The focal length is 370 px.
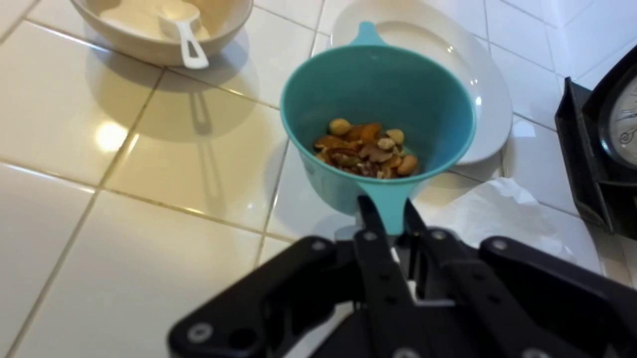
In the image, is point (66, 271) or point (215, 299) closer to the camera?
point (215, 299)

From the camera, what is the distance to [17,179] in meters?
0.224

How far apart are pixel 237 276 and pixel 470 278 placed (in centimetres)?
18.0

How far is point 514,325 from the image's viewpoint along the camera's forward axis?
3.04 inches

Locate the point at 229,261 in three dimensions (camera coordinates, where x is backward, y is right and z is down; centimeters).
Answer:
(-24.7, -6.1, 5.6)

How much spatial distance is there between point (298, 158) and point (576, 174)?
322 mm

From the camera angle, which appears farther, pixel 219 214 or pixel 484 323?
pixel 219 214

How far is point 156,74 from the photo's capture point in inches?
11.42

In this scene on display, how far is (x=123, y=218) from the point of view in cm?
23.5

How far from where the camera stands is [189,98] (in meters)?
0.291

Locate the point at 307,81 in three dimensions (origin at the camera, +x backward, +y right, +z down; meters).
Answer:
(-0.189, -0.006, -0.051)

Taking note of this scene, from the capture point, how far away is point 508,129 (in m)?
0.387

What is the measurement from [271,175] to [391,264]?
0.638 ft

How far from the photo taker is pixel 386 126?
8.97 inches

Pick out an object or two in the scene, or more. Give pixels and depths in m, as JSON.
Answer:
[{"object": "white plate", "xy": [490, 114], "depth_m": 0.393}, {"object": "blue-green cup", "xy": [378, 82], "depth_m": 0.209}, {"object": "white scoop", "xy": [191, 46], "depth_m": 0.227}, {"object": "pale bowl", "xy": [219, 46], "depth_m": 0.266}]

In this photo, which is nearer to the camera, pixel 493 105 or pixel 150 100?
pixel 150 100

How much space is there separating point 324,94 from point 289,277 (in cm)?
12.5

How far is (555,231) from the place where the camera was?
0.277 meters
